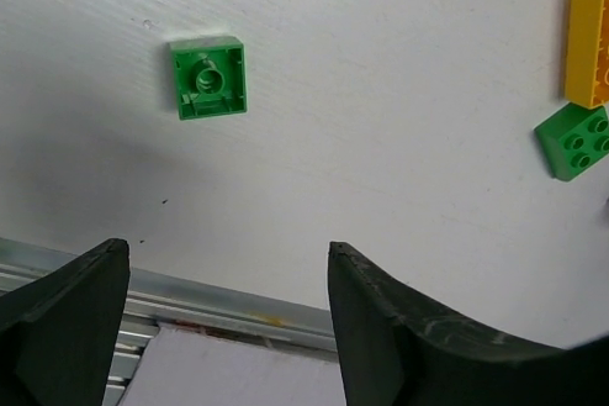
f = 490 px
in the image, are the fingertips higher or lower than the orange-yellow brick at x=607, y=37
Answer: Lower
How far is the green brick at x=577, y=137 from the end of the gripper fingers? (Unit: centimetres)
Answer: About 24.2cm
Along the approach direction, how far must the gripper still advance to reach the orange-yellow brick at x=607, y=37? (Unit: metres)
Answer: About 0.146m
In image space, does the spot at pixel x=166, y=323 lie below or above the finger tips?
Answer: Below
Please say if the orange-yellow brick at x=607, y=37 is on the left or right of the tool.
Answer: Right
